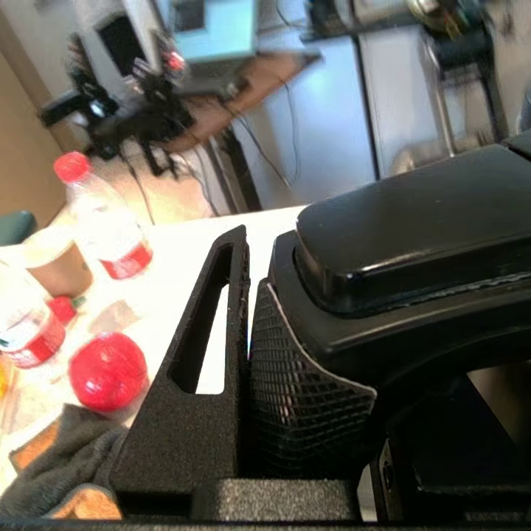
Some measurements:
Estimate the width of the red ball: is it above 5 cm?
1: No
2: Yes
2
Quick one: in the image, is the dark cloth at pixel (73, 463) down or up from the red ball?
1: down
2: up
1
